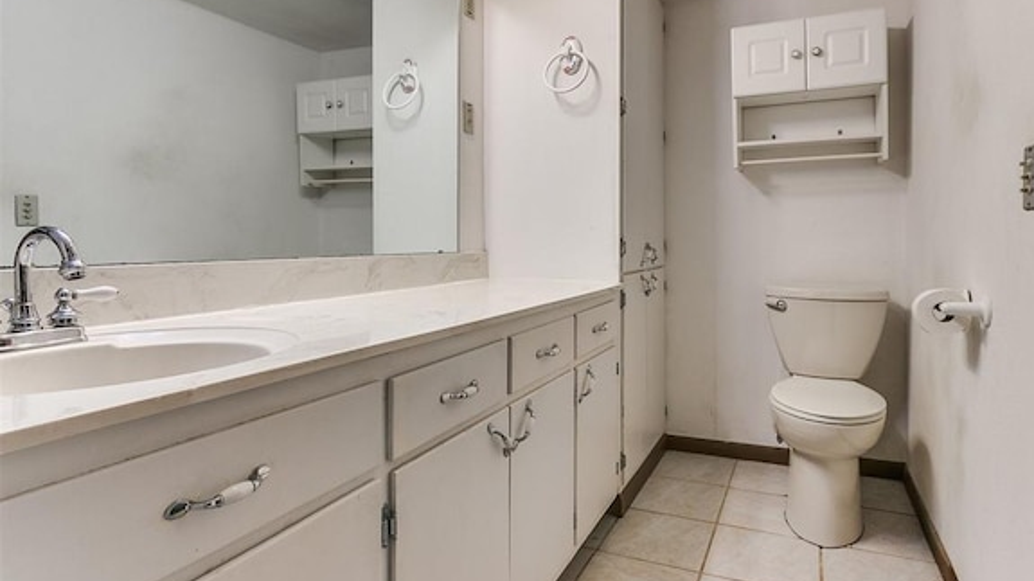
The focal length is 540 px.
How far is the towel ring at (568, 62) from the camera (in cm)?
202.1
